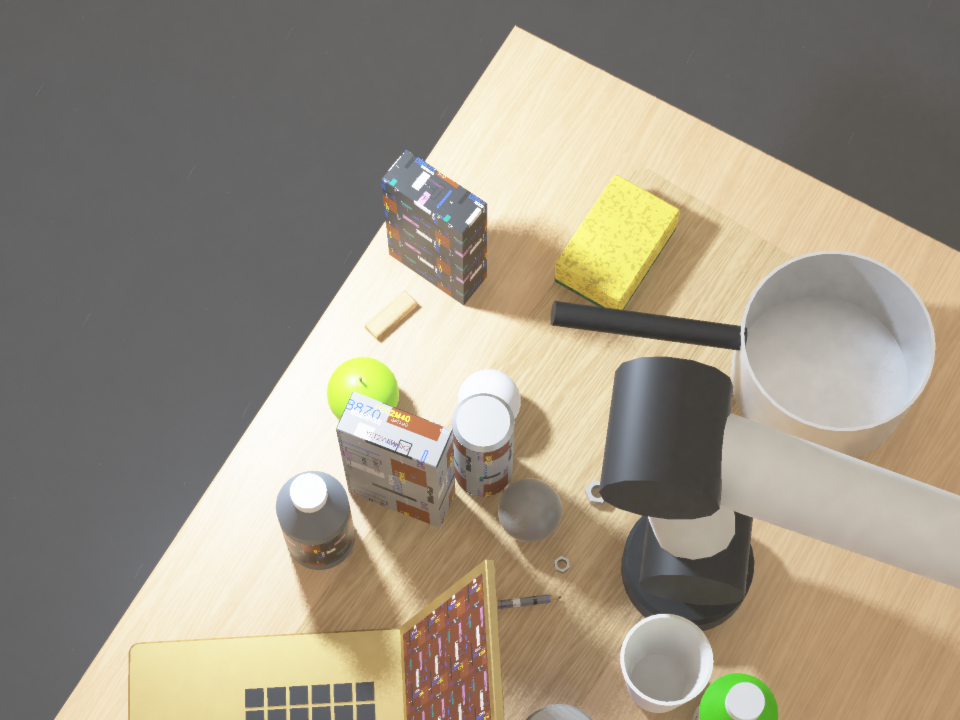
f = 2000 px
Camera-to-box at [435, 227] range? Answer in a sentence.
The box at [435, 227] lies at roughly 5.7 feet from the camera.
How far does the sponge at [616, 244] lie from the point of view of this shot? Answer in a sentence.
The sponge at [616, 244] sits 6.0 feet from the camera.
Tell me if the block at [390, 315] is nearer to the camera than 13 feet. Yes or no?
Yes
Guess how far the can at [483, 444] is from the lens. Answer in a sentence.
The z-distance from the camera to the can at [483, 444] is 5.5 feet.
